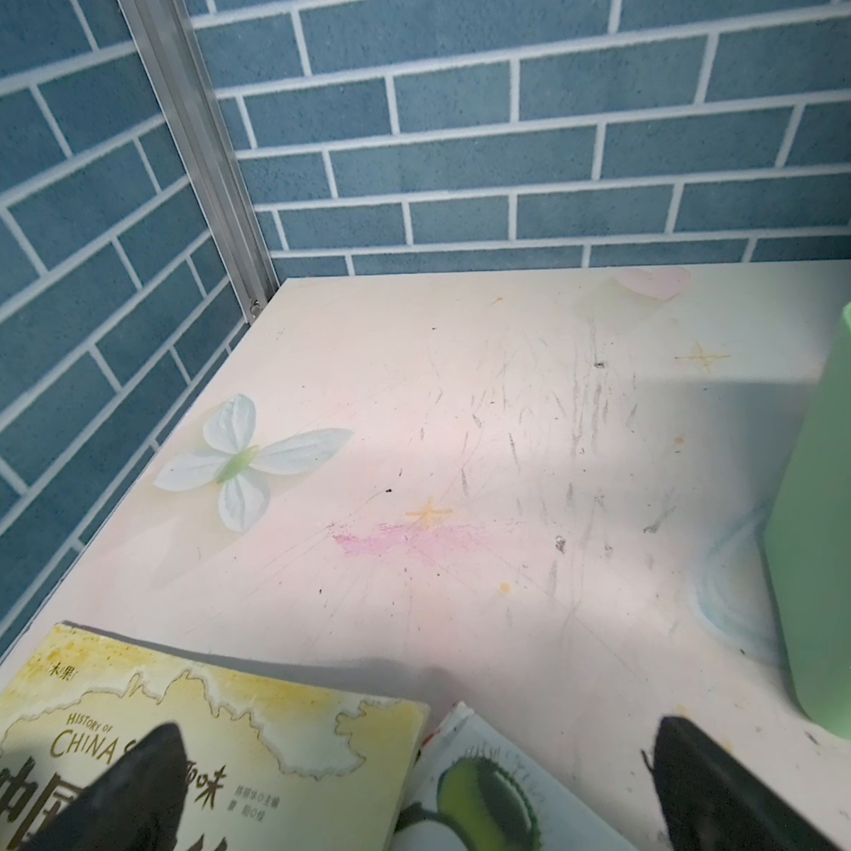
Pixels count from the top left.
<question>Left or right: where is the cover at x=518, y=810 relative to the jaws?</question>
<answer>right</answer>
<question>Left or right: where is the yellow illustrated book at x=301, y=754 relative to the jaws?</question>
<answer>left</answer>
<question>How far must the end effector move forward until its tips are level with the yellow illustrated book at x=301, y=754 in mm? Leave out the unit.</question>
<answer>48</answer>
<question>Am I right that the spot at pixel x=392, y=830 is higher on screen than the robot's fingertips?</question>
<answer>no</answer>
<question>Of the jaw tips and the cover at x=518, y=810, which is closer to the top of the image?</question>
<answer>the jaw tips</answer>
